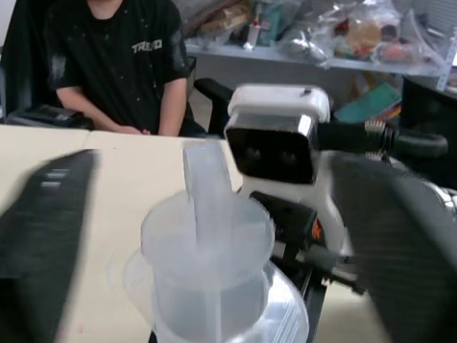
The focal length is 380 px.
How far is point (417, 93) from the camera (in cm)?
95.1
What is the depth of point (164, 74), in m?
1.090
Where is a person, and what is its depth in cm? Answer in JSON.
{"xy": [111, 37], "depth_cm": 104.3}
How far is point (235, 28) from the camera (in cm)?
155.0
